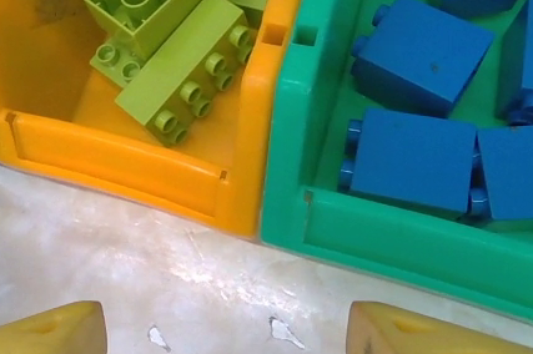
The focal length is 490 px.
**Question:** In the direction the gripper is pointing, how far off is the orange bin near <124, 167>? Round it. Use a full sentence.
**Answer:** The gripper's remaining advance to be level with the orange bin near <124, 167> is 10 cm.

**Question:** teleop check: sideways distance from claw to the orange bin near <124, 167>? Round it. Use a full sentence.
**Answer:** Compared with the fingertips, the orange bin near <124, 167> sits off to the side by 4 cm to the left.

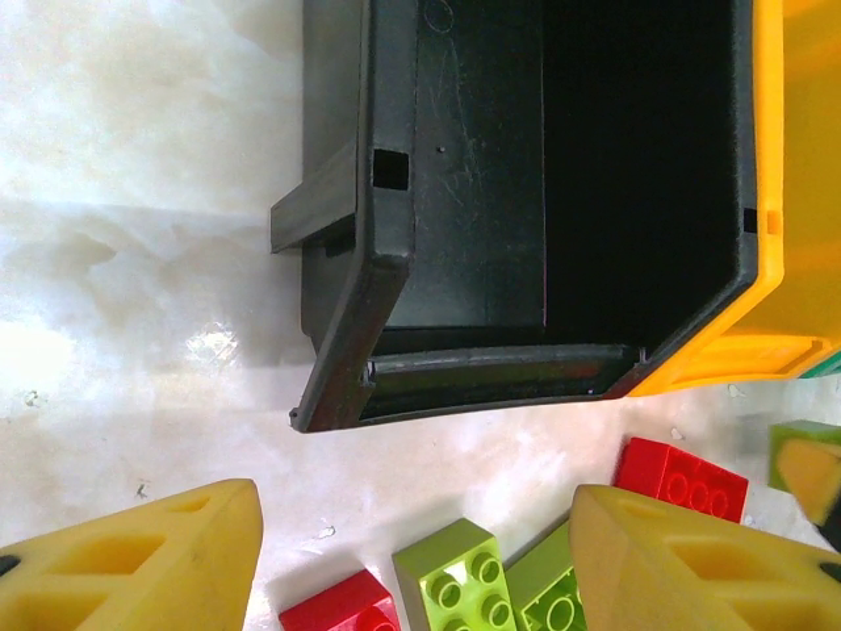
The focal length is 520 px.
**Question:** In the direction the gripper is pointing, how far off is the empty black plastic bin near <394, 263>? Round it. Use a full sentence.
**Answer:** The gripper's remaining advance to be level with the empty black plastic bin near <394, 263> is 2 cm.

